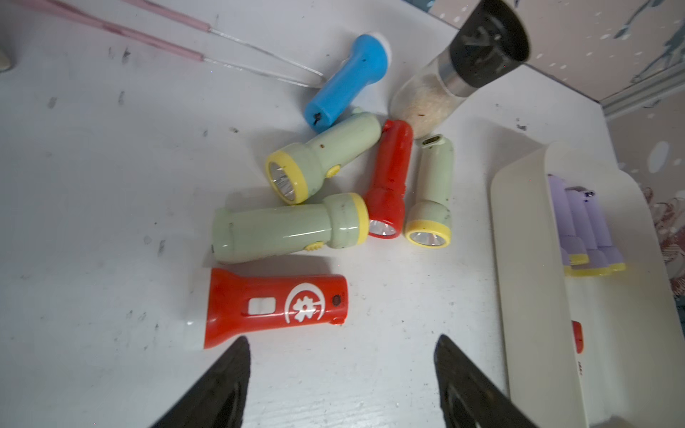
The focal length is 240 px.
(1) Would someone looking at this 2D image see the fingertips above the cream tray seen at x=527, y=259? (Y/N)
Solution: N.
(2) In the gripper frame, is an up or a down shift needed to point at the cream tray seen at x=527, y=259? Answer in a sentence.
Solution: For pointing at the cream tray seen at x=527, y=259, the required vertical shift in the gripper frame is down.
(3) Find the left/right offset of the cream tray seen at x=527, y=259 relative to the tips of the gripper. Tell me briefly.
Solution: Just about 212mm to the right.
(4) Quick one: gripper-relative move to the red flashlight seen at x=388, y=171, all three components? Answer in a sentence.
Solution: Shift 47mm to the right, 12mm up and 166mm forward.
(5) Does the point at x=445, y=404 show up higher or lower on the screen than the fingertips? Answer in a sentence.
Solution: The point at x=445, y=404 is lower in the shot.
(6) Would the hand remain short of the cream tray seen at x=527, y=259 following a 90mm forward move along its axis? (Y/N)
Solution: Y.
